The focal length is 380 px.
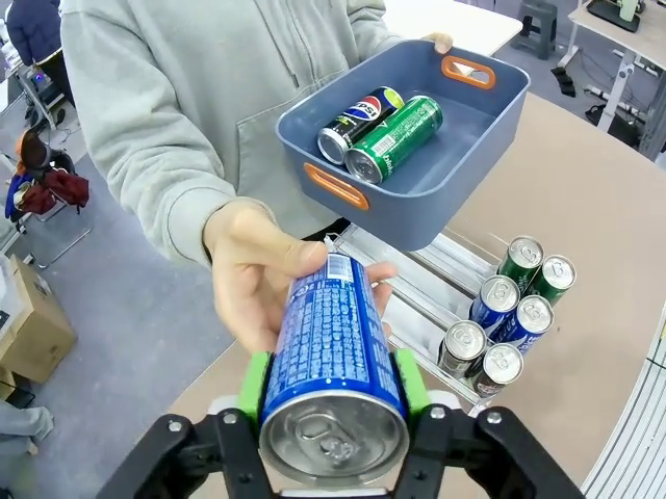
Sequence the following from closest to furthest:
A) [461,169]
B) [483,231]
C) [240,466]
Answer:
[240,466] → [461,169] → [483,231]

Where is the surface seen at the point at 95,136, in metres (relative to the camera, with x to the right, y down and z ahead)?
(-0.267, -0.130, 0.345)

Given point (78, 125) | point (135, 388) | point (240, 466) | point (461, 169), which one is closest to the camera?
point (240, 466)

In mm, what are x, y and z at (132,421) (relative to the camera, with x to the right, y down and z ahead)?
(-911, 762, 1401)

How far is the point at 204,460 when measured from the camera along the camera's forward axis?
0.09 metres

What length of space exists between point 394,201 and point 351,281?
157mm

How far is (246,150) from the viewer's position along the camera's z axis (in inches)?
19.14

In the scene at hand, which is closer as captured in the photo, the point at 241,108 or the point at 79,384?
the point at 241,108

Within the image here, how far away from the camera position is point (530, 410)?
480mm

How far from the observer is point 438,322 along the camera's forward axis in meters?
0.57

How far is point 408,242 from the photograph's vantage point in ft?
1.18

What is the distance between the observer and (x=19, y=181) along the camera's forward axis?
1.66 meters

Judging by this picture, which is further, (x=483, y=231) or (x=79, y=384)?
(x=79, y=384)

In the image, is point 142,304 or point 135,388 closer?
point 135,388

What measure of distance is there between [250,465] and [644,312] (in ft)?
2.40

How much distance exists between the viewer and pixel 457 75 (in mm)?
446

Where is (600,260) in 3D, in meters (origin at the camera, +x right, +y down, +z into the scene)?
(0.500, 0.014, 0.580)

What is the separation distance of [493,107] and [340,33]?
9.95 inches

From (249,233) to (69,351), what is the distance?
6.668 ft

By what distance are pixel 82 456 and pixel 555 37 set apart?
4394mm

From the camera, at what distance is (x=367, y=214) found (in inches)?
14.14

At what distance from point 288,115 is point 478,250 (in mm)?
415

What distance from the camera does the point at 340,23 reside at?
1.607 ft
